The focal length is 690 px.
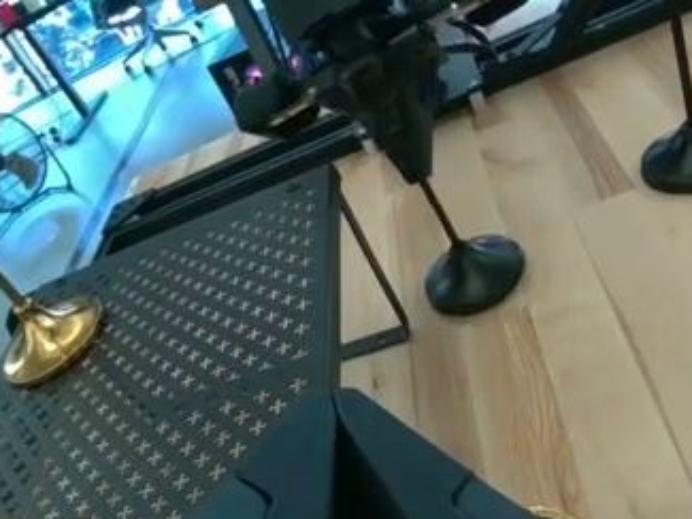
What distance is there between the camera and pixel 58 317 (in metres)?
0.377

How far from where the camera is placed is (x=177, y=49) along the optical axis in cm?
432.6

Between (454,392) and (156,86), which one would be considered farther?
(156,86)

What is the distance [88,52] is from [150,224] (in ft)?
12.767

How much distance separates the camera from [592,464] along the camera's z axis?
350 mm

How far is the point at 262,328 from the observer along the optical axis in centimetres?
30.9

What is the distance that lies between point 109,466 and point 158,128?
3.744m

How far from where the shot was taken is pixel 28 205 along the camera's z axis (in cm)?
381.0

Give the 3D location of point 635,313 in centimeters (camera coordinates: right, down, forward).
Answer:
(16.5, 3.2, 41.6)

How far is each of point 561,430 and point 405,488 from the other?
0.329m

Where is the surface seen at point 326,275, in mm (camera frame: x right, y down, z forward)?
(-10, 8, 323)

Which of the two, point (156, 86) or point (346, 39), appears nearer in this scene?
point (346, 39)

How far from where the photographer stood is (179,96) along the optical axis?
4.062m

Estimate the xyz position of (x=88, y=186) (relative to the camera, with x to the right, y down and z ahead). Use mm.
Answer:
(-1407, -402, 3658)

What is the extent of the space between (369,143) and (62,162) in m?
3.764

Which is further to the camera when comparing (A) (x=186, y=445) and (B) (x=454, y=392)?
(B) (x=454, y=392)

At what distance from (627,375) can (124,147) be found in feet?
12.470

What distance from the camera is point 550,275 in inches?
18.57

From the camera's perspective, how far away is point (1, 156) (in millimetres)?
3765

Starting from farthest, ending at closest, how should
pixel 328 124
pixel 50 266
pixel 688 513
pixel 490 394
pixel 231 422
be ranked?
pixel 50 266 → pixel 328 124 → pixel 490 394 → pixel 688 513 → pixel 231 422

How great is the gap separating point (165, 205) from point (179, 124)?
3.018 meters

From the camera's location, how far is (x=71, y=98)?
421.9 centimetres

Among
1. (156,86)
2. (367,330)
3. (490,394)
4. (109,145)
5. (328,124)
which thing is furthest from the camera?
(156,86)
